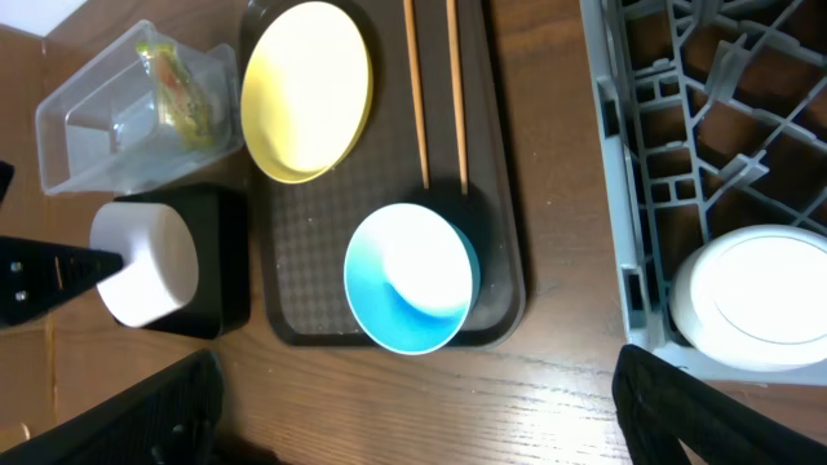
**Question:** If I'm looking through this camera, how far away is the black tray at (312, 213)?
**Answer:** about 44.9 cm

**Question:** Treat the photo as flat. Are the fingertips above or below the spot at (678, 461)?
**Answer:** above

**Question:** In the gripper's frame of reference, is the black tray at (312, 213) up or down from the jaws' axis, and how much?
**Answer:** down: 9.9 cm

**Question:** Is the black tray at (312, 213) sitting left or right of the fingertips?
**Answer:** left

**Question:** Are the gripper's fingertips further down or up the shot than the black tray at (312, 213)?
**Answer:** down

